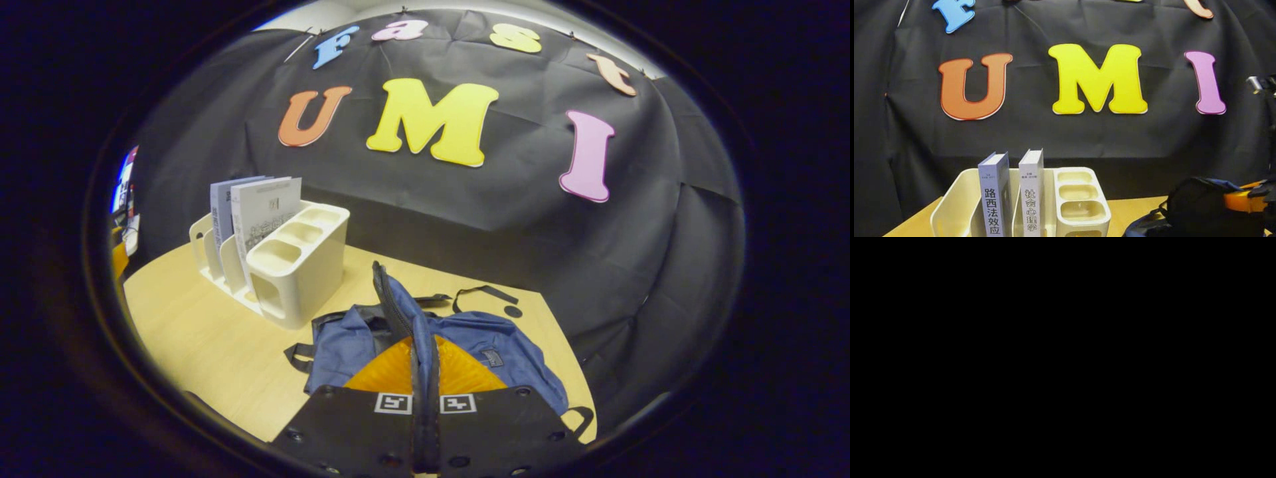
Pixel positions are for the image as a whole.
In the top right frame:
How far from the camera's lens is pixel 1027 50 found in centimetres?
76.6

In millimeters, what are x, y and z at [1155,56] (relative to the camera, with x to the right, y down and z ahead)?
(364, -287, 751)

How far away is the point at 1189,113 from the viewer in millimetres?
710

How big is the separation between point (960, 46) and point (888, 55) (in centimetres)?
36.8

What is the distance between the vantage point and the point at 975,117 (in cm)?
71.6

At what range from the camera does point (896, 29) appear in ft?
2.34

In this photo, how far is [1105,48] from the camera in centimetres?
75.2

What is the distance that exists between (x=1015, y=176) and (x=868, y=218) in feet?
2.24

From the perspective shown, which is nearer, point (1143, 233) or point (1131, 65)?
point (1143, 233)

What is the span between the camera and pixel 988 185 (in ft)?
1.02

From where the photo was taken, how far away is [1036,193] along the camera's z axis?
32.5 centimetres

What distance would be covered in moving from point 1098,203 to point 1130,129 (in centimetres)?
41.5

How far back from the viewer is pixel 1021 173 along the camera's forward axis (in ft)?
1.06

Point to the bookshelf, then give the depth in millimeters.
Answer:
[1082, 209], 370 millimeters

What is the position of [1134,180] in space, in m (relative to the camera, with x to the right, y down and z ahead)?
(0.259, 0.238, 0.703)

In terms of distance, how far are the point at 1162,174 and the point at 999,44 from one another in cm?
82.2

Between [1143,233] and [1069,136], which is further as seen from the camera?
[1069,136]
